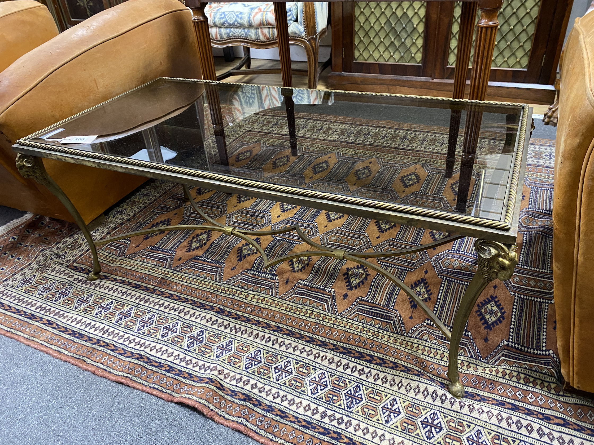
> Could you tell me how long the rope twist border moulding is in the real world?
95 centimeters
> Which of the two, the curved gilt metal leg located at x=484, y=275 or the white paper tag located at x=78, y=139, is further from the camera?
the white paper tag
